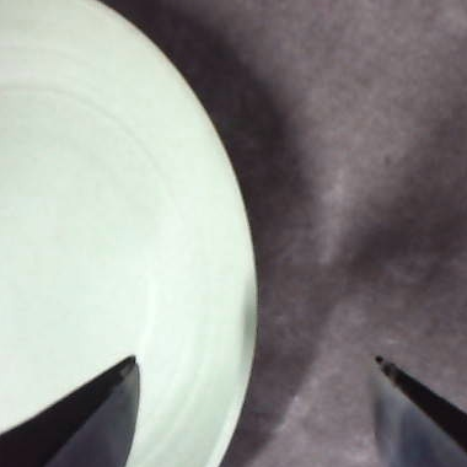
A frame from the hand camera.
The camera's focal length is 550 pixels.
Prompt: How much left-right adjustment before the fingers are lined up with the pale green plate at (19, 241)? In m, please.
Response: left: 0.088 m

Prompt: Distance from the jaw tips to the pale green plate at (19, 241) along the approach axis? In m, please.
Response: around 0.076 m

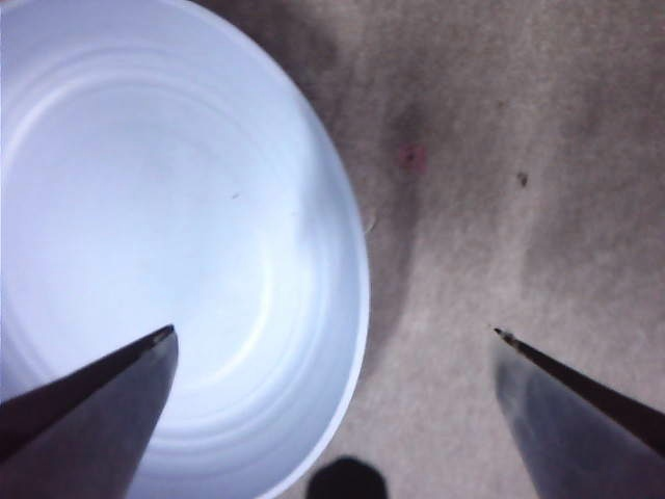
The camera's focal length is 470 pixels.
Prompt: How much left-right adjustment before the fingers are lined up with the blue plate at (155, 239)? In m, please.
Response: left: 0.077 m

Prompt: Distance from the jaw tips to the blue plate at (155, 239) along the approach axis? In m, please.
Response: around 0.068 m

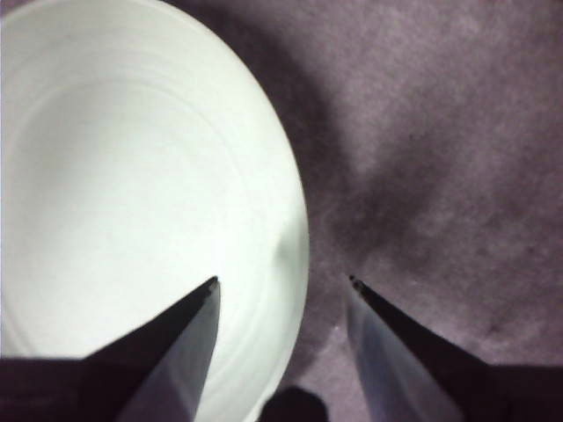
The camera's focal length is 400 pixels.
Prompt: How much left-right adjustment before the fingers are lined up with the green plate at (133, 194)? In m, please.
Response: left: 0.070 m

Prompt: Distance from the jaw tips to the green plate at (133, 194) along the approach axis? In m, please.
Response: around 0.056 m

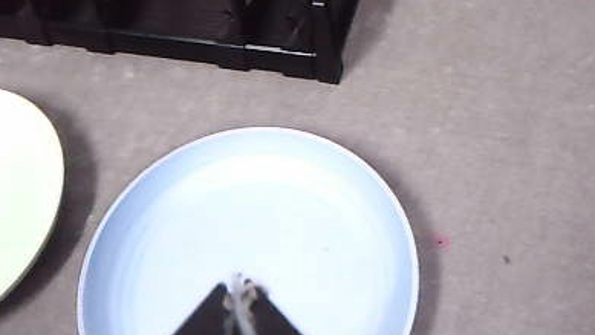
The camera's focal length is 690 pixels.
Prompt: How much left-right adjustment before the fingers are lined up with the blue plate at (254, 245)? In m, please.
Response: right: 0.008 m

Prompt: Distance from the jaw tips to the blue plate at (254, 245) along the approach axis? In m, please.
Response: around 0.269 m

